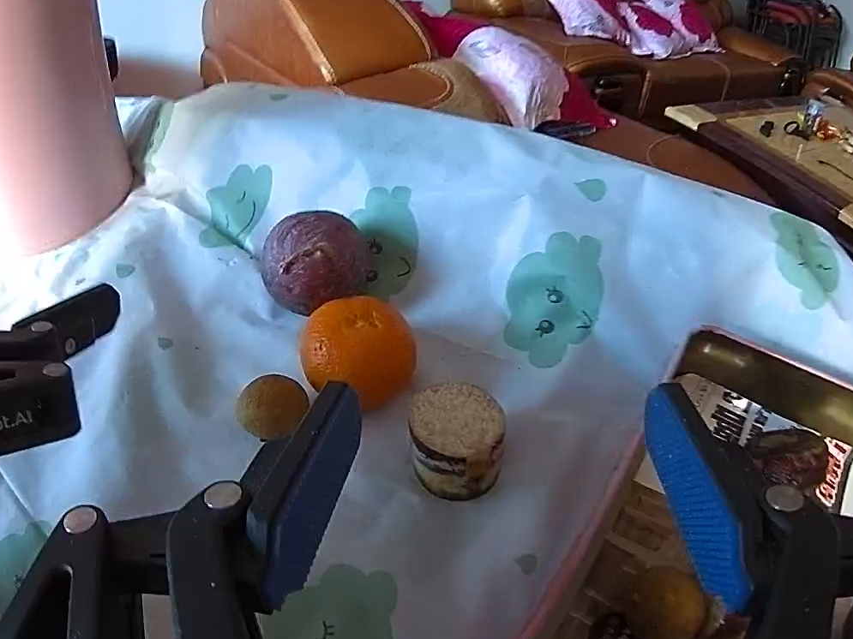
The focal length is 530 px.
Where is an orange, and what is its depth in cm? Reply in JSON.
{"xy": [357, 342], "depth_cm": 19.0}
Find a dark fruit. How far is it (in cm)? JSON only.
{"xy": [315, 256], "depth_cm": 21.4}
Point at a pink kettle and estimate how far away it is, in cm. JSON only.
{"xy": [72, 183], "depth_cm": 25.6}
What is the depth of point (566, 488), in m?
0.18
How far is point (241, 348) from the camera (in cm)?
21.9
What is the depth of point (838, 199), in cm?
120.5
